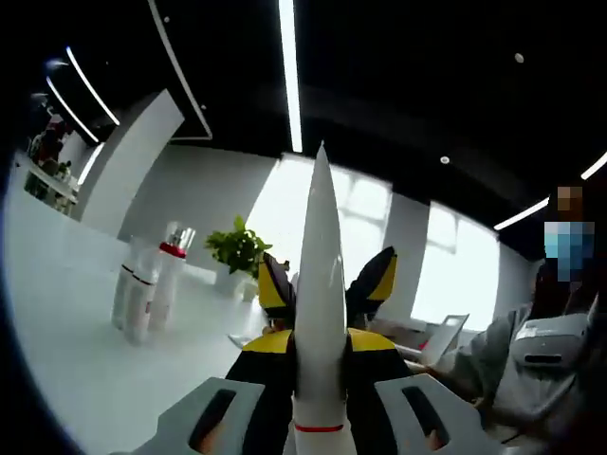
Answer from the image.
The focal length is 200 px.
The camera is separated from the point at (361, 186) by 266 cm.
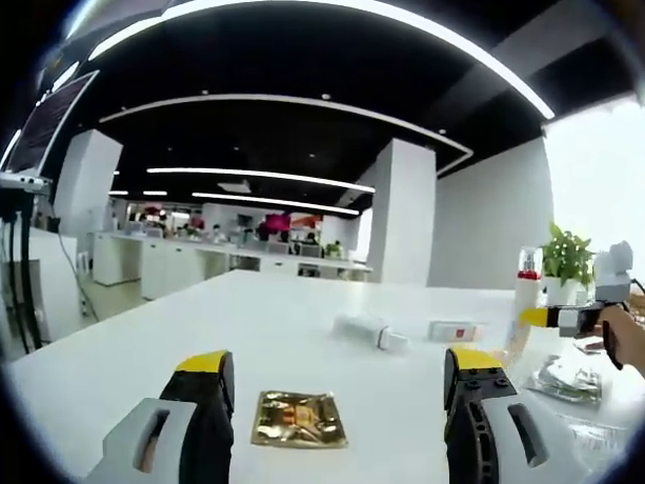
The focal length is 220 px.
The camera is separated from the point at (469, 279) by 270 cm.
